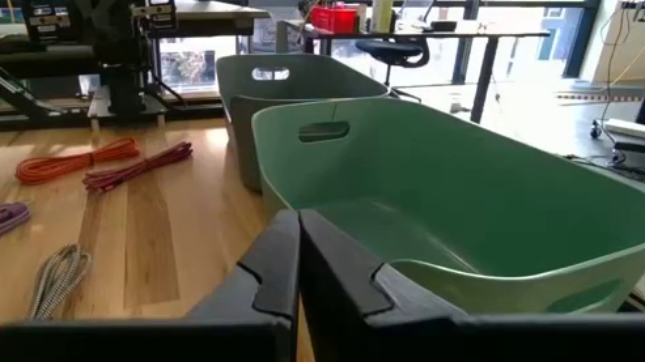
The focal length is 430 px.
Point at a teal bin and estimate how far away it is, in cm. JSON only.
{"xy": [505, 225], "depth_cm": 35.0}
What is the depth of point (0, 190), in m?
0.501
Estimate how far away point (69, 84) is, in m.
1.122
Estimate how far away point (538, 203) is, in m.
0.323
